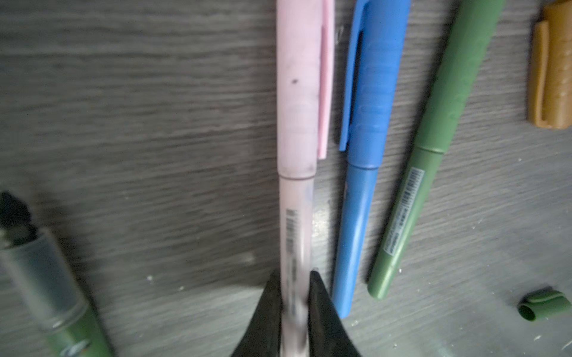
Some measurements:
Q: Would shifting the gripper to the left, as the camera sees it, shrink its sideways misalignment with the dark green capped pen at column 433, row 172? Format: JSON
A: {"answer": "no"}
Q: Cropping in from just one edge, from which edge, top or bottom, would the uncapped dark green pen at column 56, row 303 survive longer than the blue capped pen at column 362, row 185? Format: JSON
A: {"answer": "top"}
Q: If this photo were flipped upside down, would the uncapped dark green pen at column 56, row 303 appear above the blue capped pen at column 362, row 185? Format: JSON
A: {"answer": "yes"}
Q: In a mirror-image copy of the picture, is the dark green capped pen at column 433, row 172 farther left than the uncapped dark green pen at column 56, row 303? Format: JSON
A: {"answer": "yes"}
